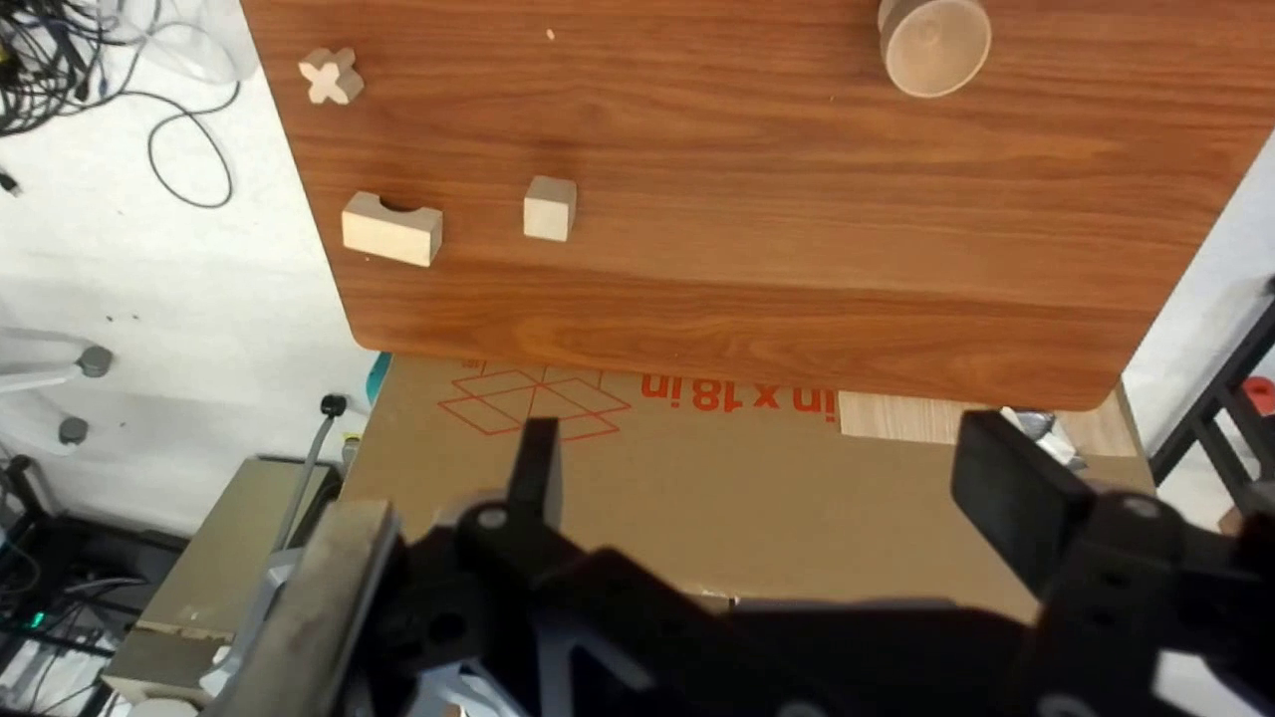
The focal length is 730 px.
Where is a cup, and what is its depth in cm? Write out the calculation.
Position in the image: (936, 45)
Opposite edges: (880, 49), (989, 49)
Size in the image = 989 - 880 = 109 px
Physical size ≈ 4.9 cm
Depth = focal length * physical size / size in the image = 730 * 4.9 / 109 = 32.8 cm
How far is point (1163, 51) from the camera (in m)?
0.386
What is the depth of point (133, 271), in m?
1.776
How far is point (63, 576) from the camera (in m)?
2.611
